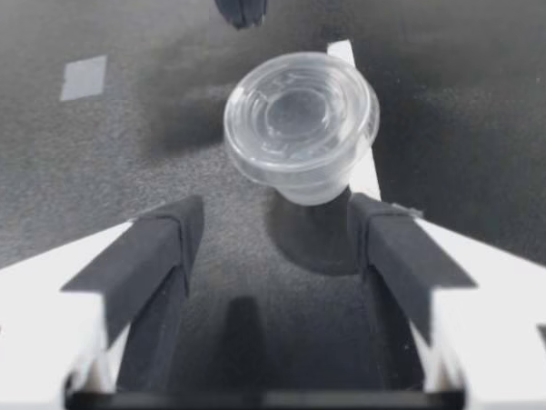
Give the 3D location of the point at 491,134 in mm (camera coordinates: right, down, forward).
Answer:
(70, -23, 187)

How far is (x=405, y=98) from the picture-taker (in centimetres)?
20.1

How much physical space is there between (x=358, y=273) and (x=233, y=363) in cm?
4.4

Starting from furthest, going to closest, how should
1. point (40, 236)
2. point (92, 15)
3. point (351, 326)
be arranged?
point (92, 15) > point (40, 236) > point (351, 326)

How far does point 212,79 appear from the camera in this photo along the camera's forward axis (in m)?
0.224

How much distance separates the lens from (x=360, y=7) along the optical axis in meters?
0.229

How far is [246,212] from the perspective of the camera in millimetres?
189

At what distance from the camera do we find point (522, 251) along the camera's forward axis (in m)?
0.165

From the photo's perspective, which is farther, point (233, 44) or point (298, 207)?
point (233, 44)

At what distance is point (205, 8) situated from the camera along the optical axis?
0.809ft

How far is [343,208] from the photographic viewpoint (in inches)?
7.21

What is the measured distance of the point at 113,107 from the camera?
0.226 metres

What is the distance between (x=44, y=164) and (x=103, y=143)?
24mm

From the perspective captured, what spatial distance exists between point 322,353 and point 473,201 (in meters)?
0.065

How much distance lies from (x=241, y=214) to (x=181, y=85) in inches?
2.63

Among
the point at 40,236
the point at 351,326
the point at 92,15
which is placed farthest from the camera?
the point at 92,15

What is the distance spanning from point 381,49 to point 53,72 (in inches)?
5.37

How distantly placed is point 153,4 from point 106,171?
0.089m

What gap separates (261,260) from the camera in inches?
7.04

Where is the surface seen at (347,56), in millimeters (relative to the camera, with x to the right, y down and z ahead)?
(28, -55, 217)

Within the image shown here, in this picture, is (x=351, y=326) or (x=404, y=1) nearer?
(x=351, y=326)

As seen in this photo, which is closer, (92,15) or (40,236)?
(40,236)

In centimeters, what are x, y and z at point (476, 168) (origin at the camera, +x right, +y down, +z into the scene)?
(6.3, -1.1, 18.2)
